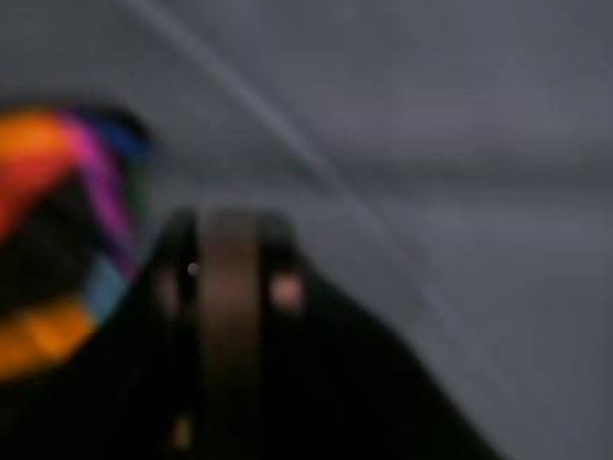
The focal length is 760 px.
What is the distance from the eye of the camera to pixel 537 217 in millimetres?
215

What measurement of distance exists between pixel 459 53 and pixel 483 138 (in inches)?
1.07

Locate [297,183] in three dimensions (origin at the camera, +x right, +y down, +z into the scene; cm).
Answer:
(-0.3, -1.3, 22.5)

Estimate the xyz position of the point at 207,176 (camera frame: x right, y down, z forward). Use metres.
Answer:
(-0.030, -0.016, 0.229)

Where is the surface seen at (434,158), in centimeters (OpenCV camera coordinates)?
(3.6, -2.0, 22.3)

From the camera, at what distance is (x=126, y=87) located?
23.9 cm

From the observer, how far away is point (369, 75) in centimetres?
23.1

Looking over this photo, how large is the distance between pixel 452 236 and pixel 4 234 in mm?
119

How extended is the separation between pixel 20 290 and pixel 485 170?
0.426 feet

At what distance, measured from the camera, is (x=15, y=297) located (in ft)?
0.579

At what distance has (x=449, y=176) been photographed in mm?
221

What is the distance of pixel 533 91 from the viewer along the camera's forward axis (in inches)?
8.84

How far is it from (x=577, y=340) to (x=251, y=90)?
0.118m

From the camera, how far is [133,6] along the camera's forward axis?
0.245 metres

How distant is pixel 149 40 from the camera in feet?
0.793

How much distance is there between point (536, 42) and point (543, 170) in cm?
3.8

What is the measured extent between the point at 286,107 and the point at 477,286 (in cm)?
7.7

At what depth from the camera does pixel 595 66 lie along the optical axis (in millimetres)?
224
